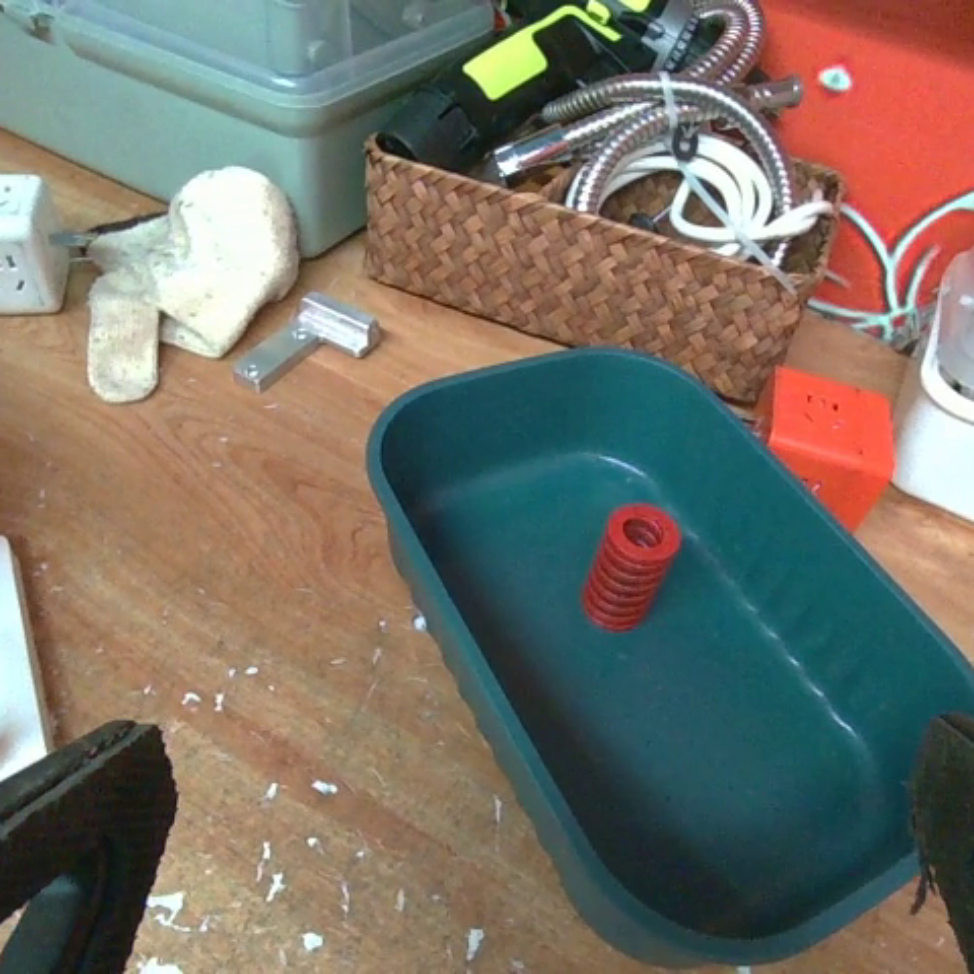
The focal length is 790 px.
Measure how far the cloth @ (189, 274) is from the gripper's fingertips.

The distance from the fingertips to the cloth @ (189, 274) is 40.0 cm.

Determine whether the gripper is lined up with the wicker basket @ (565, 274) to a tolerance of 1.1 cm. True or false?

false

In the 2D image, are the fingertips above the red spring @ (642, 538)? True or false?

False.

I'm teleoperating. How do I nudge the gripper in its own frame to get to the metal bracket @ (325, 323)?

In the end effector's own frame, reaching the metal bracket @ (325, 323) takes a move of 12.4 cm left, 4.6 cm down and 36.1 cm forward.

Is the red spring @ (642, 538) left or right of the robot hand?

Relative to the gripper, the red spring @ (642, 538) is on the right.

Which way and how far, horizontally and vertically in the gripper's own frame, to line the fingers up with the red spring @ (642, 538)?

To line the gripper up with the red spring @ (642, 538) in its own frame, it should move 4.0 cm right and 9.5 cm down.

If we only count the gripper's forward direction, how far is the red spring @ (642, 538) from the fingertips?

For the fingertips to be even with the red spring @ (642, 538), the arm must advance 21.1 cm.

